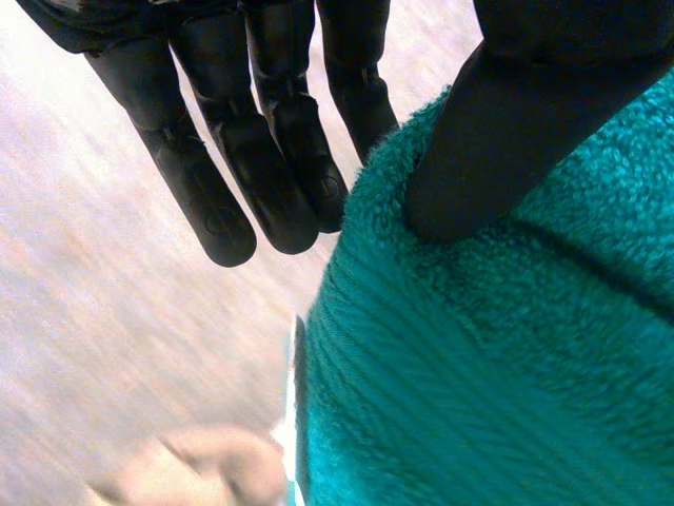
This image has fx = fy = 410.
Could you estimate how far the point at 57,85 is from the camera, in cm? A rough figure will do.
About 55 centimetres.
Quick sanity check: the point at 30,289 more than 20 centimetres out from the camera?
Yep.
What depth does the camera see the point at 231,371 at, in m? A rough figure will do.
About 0.63 metres.
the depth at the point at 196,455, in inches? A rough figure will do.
About 19 inches.
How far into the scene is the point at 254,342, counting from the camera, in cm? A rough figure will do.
About 64 centimetres.
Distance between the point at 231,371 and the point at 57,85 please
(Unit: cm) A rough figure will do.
About 46 centimetres.
